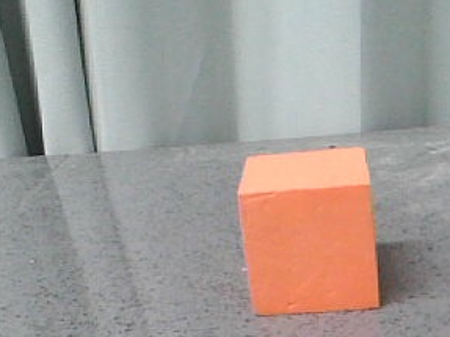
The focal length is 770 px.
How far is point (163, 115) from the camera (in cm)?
66.9
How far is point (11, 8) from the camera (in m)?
0.645
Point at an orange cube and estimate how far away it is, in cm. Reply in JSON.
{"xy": [309, 231], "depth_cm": 34.4}
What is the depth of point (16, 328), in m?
0.372
